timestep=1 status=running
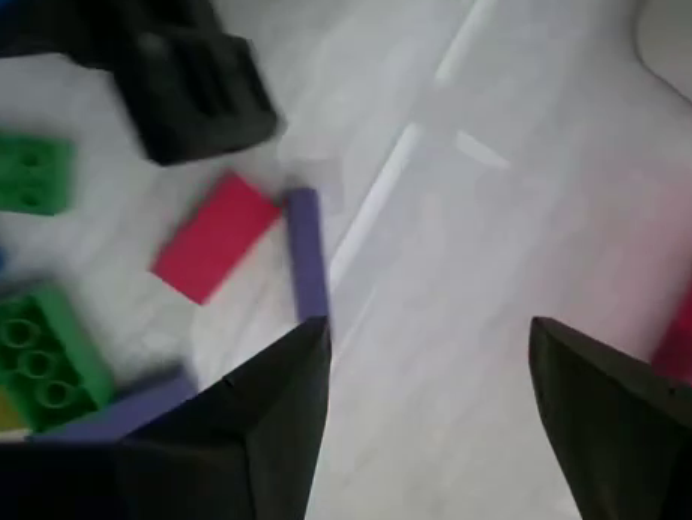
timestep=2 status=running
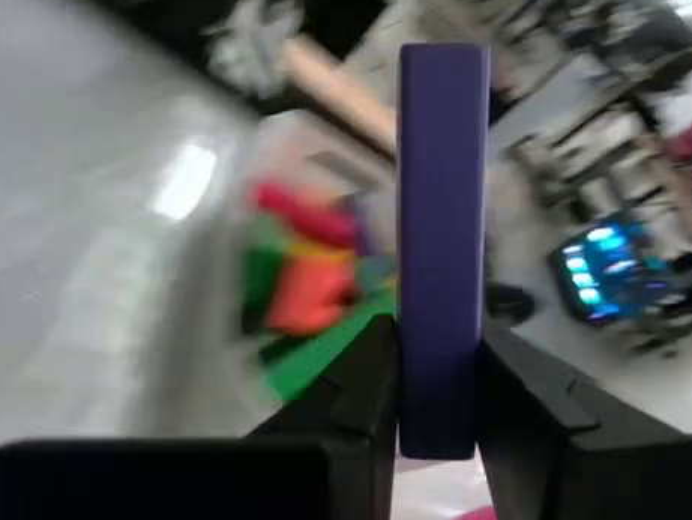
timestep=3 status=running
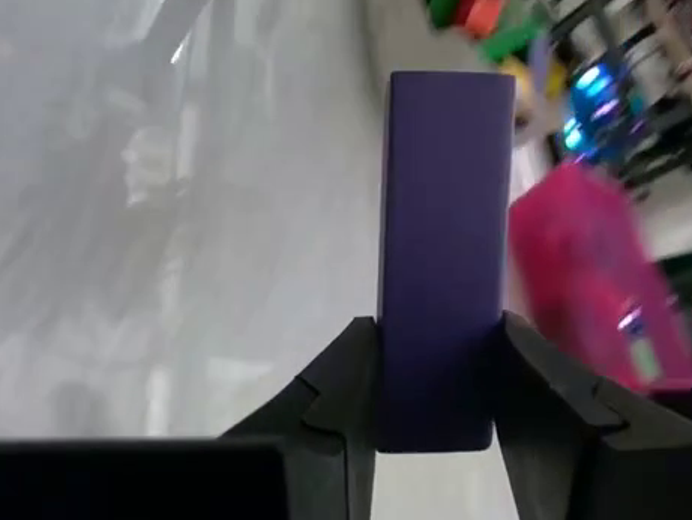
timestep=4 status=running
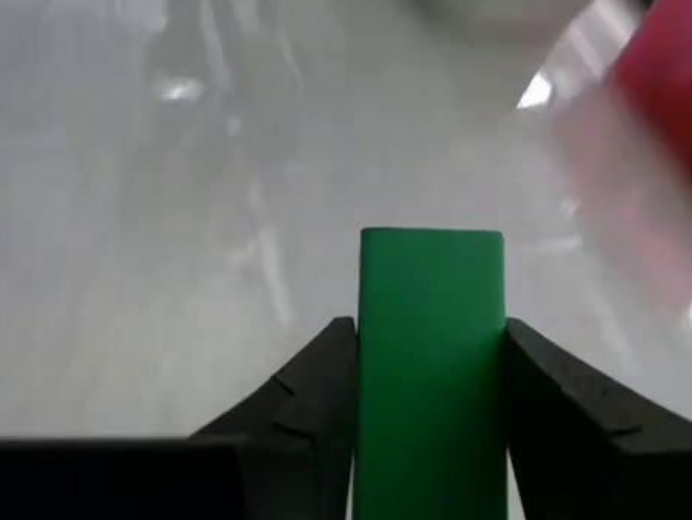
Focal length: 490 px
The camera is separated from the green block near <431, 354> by 3.7 inches.
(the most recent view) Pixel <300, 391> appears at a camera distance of 2.8 inches.
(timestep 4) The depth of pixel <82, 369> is 5.5 inches.
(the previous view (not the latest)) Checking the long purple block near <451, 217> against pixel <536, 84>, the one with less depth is the long purple block near <451, 217>.
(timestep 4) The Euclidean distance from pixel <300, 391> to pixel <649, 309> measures 8.5 inches.
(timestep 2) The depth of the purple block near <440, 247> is 3.4 inches.
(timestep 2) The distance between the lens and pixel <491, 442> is 3.3 inches.
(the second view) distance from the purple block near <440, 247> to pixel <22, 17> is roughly 14.1 inches
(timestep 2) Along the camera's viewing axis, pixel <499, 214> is 118.0 inches out.
